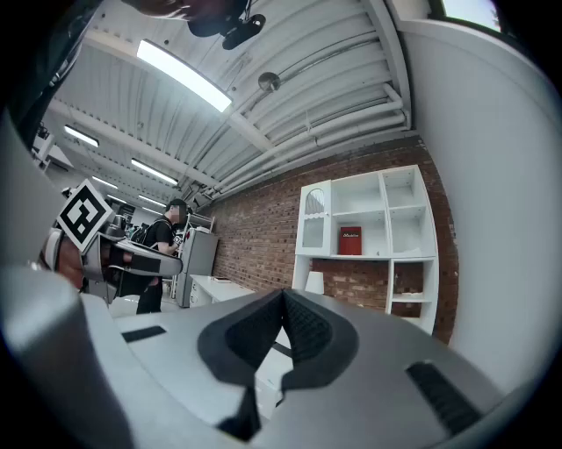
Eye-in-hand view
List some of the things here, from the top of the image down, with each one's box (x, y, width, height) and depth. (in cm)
- white shelf unit: [292, 166, 146, 167], 74.3 cm
- red book: [339, 227, 23, 28], 100.8 cm
- gray refrigerator: [176, 229, 42, 78], 228.4 cm
- white lamp: [305, 271, 19, 24], 99.5 cm

